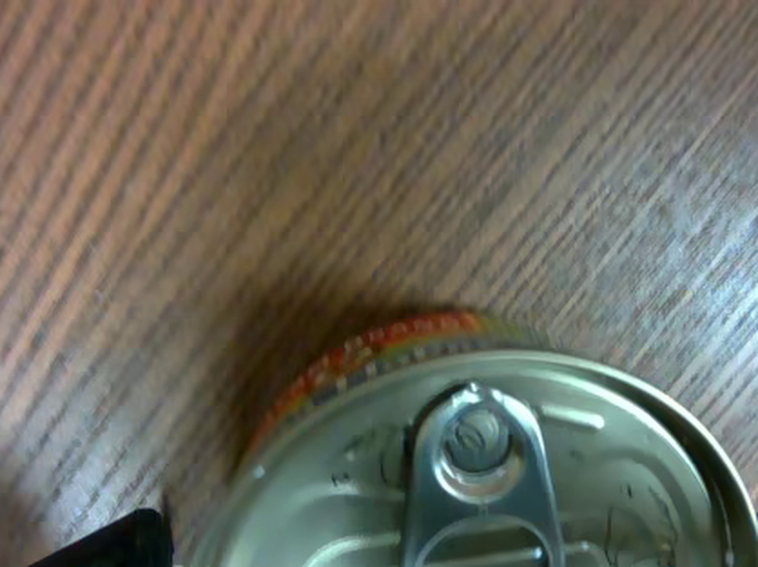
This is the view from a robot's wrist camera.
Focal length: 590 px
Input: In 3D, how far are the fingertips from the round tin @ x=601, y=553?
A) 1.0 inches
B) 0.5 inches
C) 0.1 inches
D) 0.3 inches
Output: A
